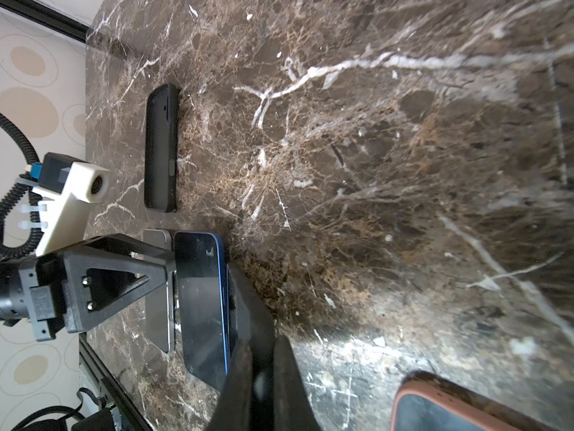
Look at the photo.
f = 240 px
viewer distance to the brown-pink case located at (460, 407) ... 12.4 cm.
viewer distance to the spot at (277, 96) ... 19.5 cm.
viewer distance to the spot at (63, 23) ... 53.0 cm.
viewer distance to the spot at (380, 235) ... 15.0 cm.
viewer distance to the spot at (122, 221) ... 39.5 cm.
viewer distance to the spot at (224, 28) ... 23.3 cm.
